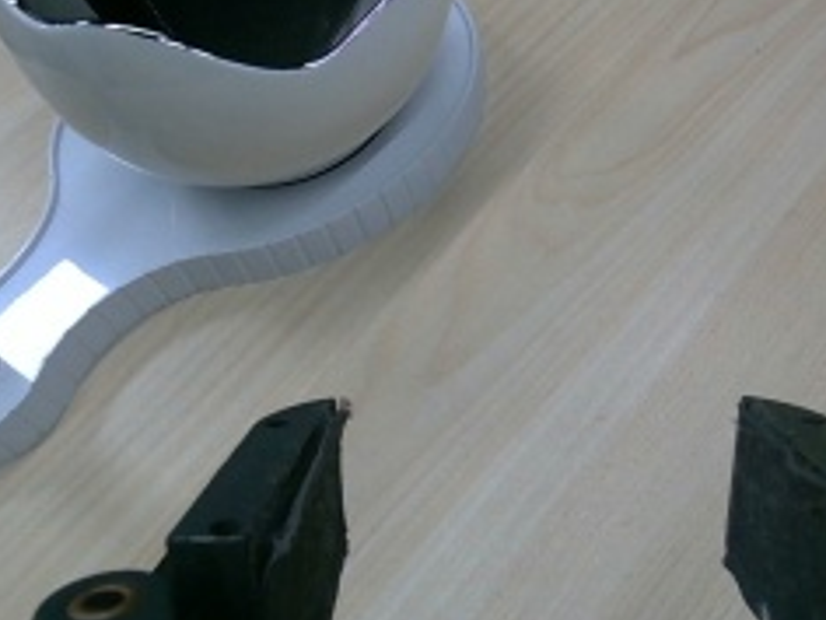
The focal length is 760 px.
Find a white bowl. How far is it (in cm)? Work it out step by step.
Position in the image: (208, 120)
Edges: (33, 82), (418, 82)
Apparent span = 418 - 33 = 385 px
Physical span ≈ 10.5 cm
Distance = focal length · physical span / apparent span = 760 · 10.5 / 385 = 20.7 cm
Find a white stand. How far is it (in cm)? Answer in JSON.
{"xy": [141, 243], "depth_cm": 24.9}
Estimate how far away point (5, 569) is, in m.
0.21
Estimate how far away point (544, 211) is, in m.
0.25
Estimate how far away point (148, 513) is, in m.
0.21
